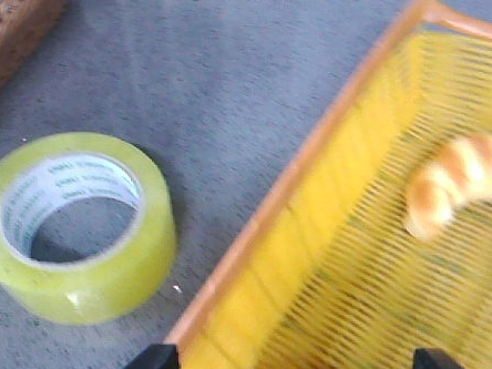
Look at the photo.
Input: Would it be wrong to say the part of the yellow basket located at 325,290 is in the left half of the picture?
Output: Yes.
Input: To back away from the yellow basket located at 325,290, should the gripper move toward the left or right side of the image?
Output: Left.
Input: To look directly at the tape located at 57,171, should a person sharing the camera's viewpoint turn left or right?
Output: Left.
